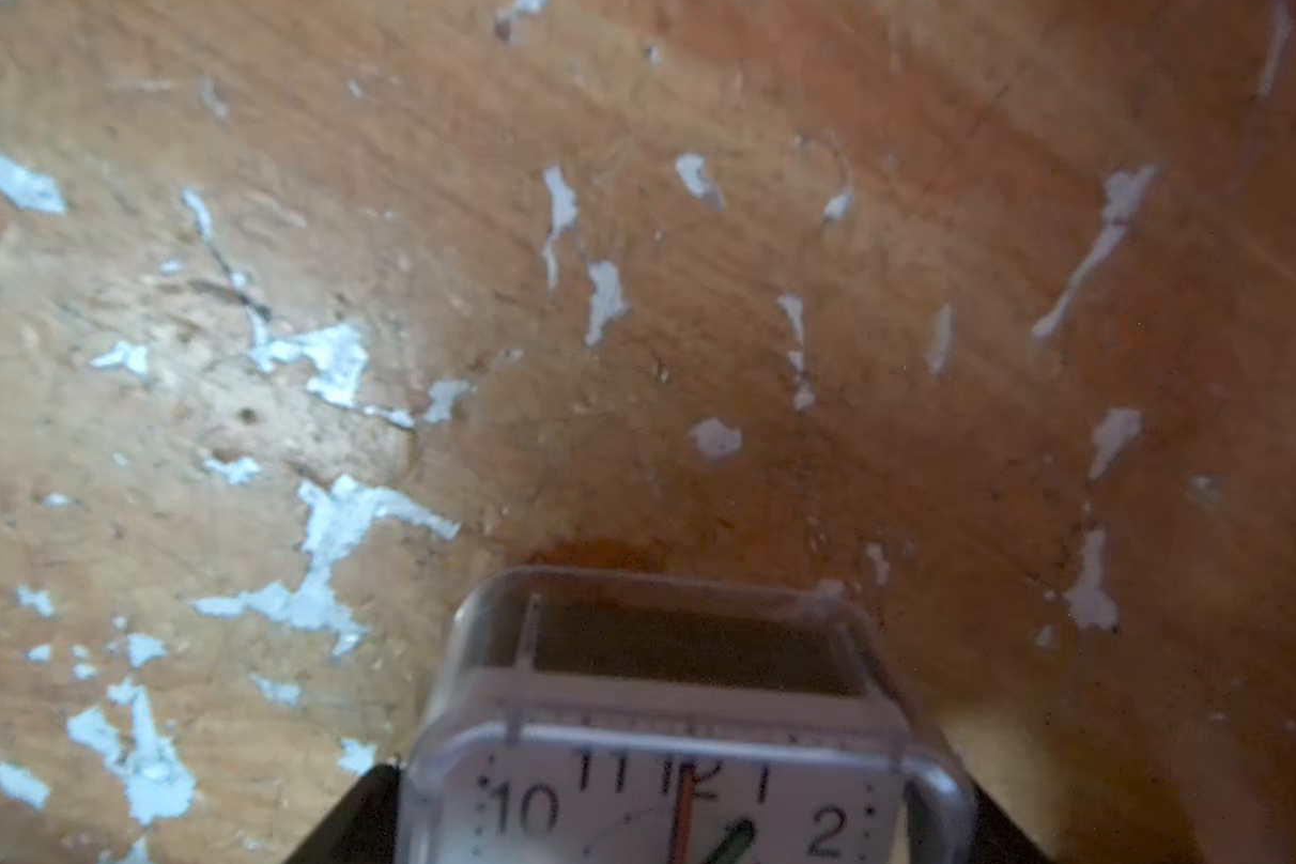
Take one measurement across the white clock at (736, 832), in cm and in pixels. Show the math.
Physical size ≈ 5.7 cm
Edges: (401, 802), (965, 854)
Apparent size = sqrt((965 - 401)^2 + (854 - 802)^2) = 566 px
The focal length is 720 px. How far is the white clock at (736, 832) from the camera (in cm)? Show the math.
Depth = focal length * physical size / apparent size = 720 * 5.7 / 566 = 7.3 cm
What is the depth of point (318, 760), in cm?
10.5
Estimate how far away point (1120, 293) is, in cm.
8.9
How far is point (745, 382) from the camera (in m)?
0.09
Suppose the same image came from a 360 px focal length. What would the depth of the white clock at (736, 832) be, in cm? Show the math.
Depth = focal length * physical size / apparent size = 360 * 5.7 / 566 = 3.6 cm
